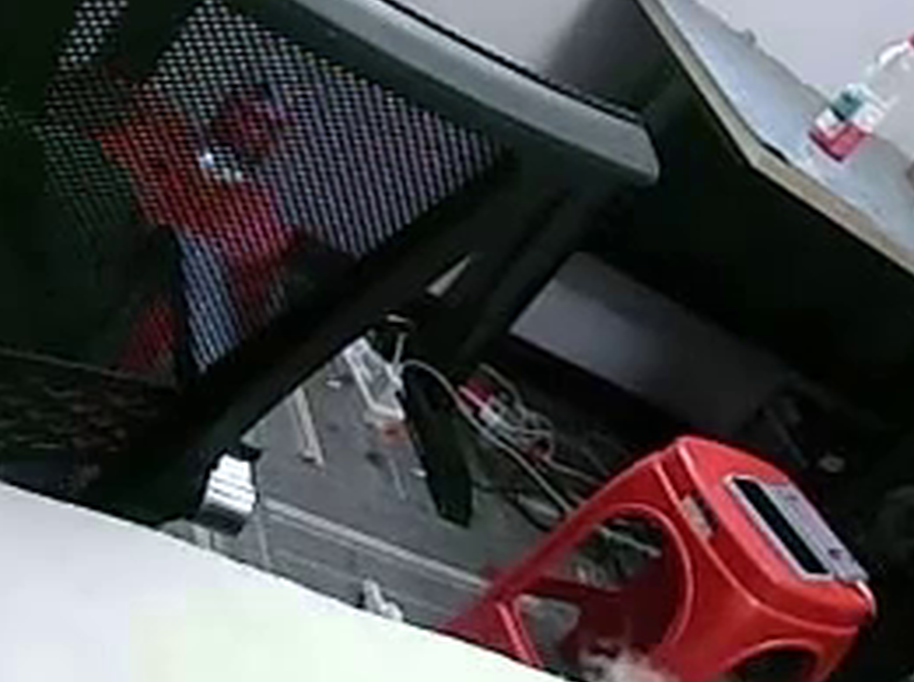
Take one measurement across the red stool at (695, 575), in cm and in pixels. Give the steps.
True size ≈ 37.4 cm
Endpoints: (551, 531), (859, 626)
Apparent size = sqrt((859 - 551)^2 + (626 - 531)^2) = 322 px
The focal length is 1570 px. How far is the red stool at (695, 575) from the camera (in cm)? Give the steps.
Distance = focal length * true size / apparent size = 1570 * 37.4 / 322 = 182.4 cm
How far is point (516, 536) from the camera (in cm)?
229.4
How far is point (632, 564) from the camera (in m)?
1.896
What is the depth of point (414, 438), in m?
2.330
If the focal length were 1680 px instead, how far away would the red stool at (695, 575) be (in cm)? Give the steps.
Distance = focal length * true size / apparent size = 1680 * 37.4 / 322 = 195.1 cm
